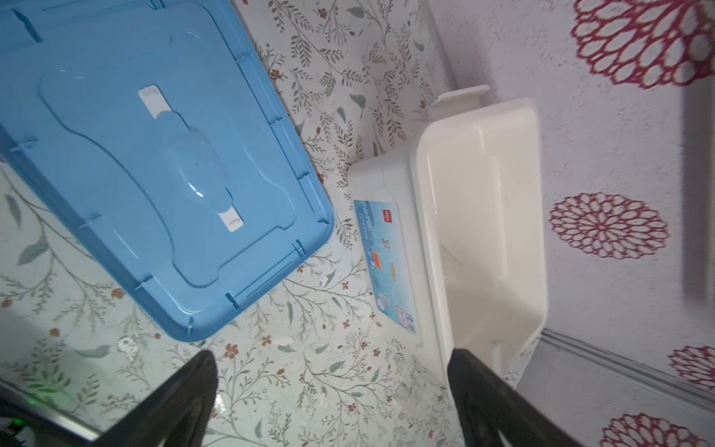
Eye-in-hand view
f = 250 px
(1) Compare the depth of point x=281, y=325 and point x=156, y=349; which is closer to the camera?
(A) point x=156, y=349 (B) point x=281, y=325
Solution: A
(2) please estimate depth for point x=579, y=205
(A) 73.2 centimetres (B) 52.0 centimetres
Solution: B
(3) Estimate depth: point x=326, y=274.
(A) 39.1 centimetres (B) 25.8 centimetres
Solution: A
